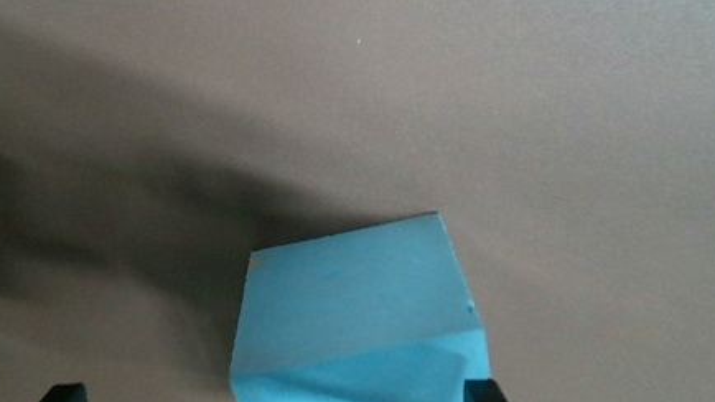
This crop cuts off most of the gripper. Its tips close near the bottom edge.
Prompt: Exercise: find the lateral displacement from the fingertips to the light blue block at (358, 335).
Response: Right by 1.9 cm

